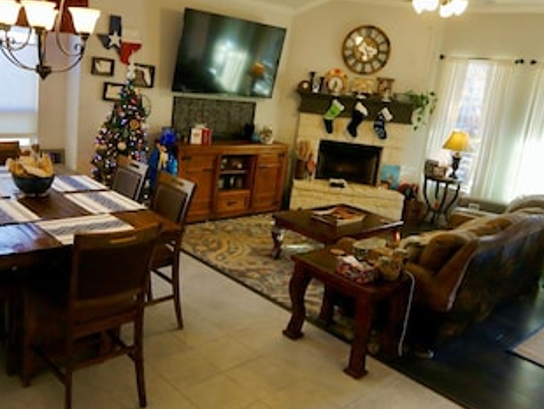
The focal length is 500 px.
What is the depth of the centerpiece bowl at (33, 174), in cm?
308.9
